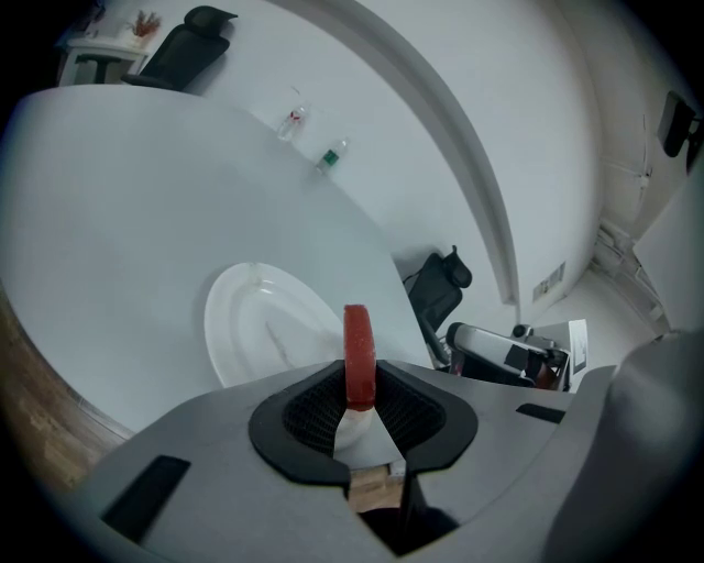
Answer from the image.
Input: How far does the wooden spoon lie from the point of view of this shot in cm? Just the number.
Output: Not visible
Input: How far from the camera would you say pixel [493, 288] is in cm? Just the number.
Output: 141.9
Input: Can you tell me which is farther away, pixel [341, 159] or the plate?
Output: pixel [341, 159]
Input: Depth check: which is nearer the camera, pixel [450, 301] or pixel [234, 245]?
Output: pixel [234, 245]
